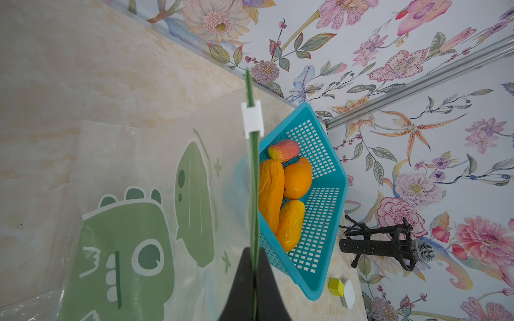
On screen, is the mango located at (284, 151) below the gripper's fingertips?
No.
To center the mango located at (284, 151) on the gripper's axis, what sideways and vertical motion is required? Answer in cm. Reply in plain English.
Move 8cm right and 11cm down.
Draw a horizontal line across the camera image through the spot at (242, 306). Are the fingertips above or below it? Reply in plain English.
In the camera image, the fingertips are above the spot at (242, 306).
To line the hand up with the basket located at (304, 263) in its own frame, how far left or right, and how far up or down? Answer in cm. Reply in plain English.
It's 10cm right and 27cm down.
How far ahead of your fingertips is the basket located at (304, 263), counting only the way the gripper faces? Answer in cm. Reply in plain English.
Roughly 18cm.
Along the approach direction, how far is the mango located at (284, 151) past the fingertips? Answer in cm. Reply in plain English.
35cm along the approach axis.
